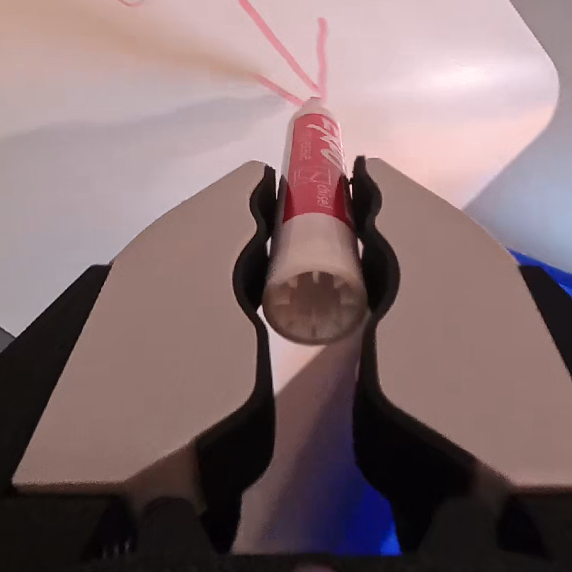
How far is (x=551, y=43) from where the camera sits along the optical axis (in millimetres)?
221

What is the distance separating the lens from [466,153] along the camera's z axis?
0.232m

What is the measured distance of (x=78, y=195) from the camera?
21.3 cm

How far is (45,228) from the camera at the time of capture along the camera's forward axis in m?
0.215

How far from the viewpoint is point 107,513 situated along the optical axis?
6.7 centimetres
